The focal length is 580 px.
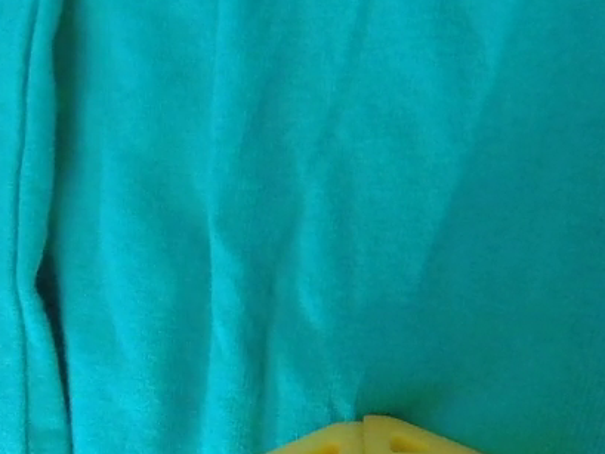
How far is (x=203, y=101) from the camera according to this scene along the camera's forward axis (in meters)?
0.103

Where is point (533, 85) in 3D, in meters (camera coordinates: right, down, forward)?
(0.032, -0.020, 0.077)

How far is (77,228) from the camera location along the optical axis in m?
0.120

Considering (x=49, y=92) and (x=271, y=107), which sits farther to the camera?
(x=49, y=92)

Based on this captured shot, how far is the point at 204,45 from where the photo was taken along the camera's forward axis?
0.102 m

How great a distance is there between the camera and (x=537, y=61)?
0.076 meters

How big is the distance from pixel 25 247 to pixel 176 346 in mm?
40

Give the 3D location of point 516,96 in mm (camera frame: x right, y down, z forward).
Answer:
(30, -18, 78)

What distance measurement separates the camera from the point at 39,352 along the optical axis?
0.124 m

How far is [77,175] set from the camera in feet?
0.389

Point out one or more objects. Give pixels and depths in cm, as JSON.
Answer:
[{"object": "teal cloth", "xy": [327, 139], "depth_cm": 9.2}]

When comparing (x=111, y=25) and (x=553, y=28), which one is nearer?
(x=553, y=28)

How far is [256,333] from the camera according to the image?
99 mm

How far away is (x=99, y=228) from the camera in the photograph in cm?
11.6

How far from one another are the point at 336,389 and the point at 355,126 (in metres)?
0.042

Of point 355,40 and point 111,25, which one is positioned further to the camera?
point 111,25

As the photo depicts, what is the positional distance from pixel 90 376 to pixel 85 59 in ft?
0.203

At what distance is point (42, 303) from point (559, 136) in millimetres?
106
